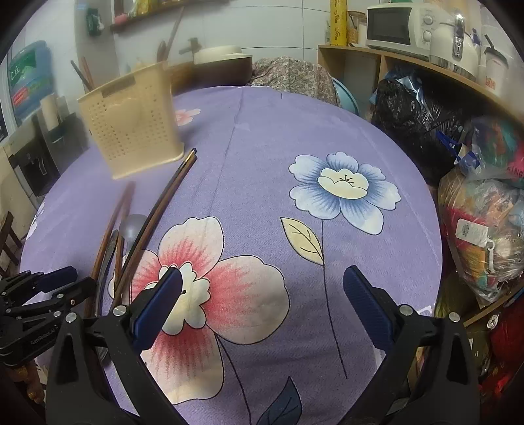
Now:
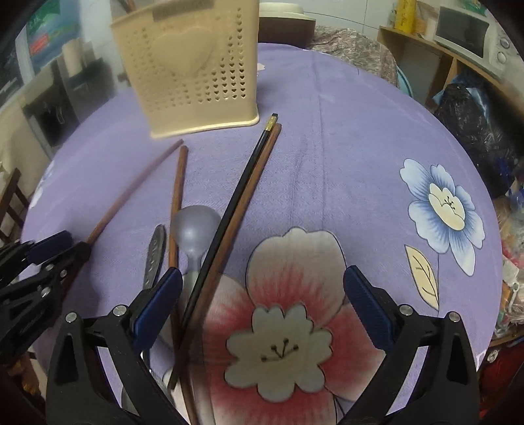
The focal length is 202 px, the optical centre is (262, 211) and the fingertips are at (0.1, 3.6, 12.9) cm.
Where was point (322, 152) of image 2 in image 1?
[221, 168]
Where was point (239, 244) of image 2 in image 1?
[156, 232]
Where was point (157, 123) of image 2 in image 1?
[115, 168]
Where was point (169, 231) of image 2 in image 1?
[119, 231]
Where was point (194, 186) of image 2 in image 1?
[136, 205]
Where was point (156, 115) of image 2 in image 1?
[114, 162]
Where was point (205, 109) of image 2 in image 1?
[144, 153]
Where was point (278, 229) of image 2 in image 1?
[180, 221]
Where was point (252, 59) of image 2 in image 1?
[168, 114]
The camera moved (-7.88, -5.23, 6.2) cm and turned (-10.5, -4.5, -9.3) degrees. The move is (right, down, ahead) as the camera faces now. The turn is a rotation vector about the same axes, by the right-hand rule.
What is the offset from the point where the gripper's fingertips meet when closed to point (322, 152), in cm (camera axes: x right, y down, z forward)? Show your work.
Same point in image 1: (221, 168)
Lens distortion: small
Corrected for the turn = (221, 168) rotated by (10.5, 4.5, 9.3) degrees = (246, 123)
Shift in x = 246 - 322 = -76 px
Pixels from centre = 246 - 262 = -16 px
Depth = (focal length * move right - pixels from centre * move ahead) / shift = (202 * (-7.88) - (-16) * 6.2) / (-76) = (-1591.76 - (-99.2)) / (-76) = -1492.56 / (-76) = 19.6 cm
Right of the camera: about 6.2 cm
Down from the camera: about -6.1 cm
Offset = (right, down, depth) - fingertips = (6.2, -6.1, 19.6) - (0.1, 3.6, 12.9) = (6.1, -9.7, 6.7) cm
Would closing now pinch that exact spot? no
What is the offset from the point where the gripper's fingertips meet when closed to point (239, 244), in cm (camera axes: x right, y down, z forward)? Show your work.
Same point in image 1: (156, 232)
Lens distortion: noticeable, but triangulation still works here
Corrected for the turn = (156, 232) rotated by (10.5, 4.5, 9.3) degrees = (176, 179)
Shift in y = 179 - 244 = -65 px
Pixels from centre = 179 - 211 = -32 px
Depth = (focal length * move down - pixels from centre * move ahead) / shift = (202 * (-5.23) - (-32) * 6.2) / (-65) = (-1056.46 - (-198.4)) / (-65) = -858.06 / (-65) = 13.2 cm
Right of the camera = (x - centre x) * depth / focal length = (239 - 262) * 13.2 / 202 = -1.5 cm
Down from the camera = (y - centre y) * depth / focal length = (244 - 211) * 13.2 / 202 = 2.2 cm
Offset = (right, down, depth) - fingertips = (-1.5, 2.2, 13.2) - (0.1, 3.6, 12.9) = (-1.6, -1.4, 0.3) cm
Would closing now pinch that exact spot? maybe
